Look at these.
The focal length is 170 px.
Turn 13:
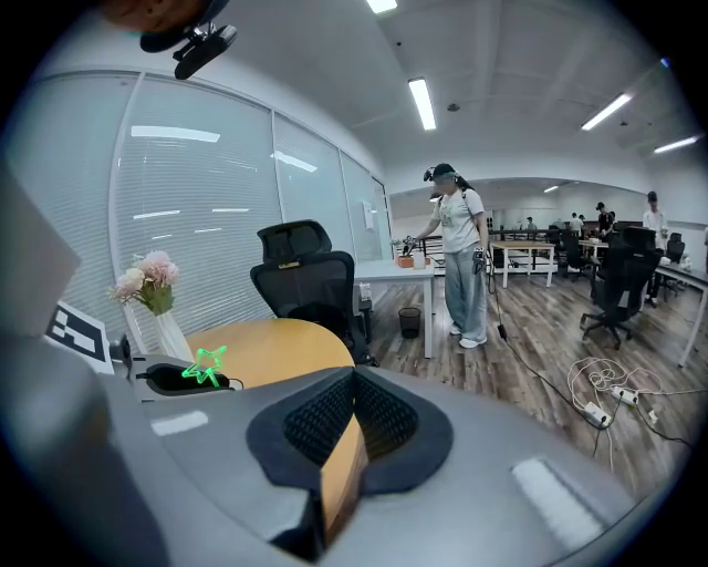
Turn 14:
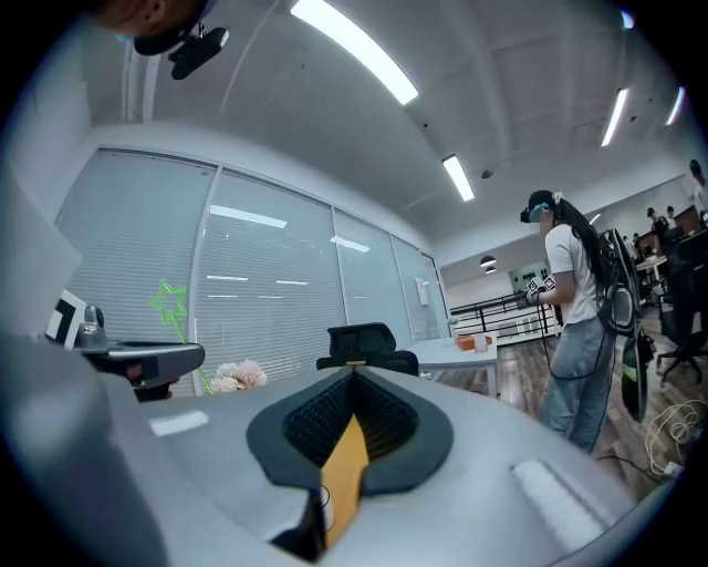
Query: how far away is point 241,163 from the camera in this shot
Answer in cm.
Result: 109.3
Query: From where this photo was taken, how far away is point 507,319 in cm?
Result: 320.6
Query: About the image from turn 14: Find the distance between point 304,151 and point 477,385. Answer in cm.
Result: 379.6
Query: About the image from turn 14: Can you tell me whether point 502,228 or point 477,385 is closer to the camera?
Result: point 477,385
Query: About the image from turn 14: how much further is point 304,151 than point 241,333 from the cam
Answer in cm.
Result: 83.9
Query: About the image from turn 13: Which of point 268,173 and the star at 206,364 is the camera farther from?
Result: point 268,173
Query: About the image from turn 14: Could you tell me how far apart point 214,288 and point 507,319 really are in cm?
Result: 524.9
